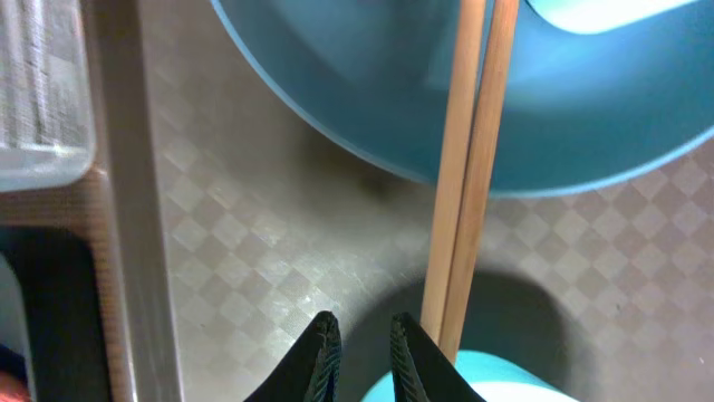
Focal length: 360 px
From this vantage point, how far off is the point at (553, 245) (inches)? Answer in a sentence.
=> The z-distance from the camera to the point at (553, 245) is 6.3 inches.
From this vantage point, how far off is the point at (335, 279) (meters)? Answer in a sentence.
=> The distance from the camera to the point at (335, 279) is 0.161 meters.
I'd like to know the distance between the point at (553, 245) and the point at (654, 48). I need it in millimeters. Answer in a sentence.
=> The segment joining the point at (553, 245) and the point at (654, 48) has a length of 85 millimeters.
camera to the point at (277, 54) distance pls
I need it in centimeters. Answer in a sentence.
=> The point at (277, 54) appears at a camera distance of 12.0 centimeters.
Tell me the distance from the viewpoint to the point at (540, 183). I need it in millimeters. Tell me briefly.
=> The depth of the point at (540, 183) is 111 millimeters.
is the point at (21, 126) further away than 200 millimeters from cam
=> no
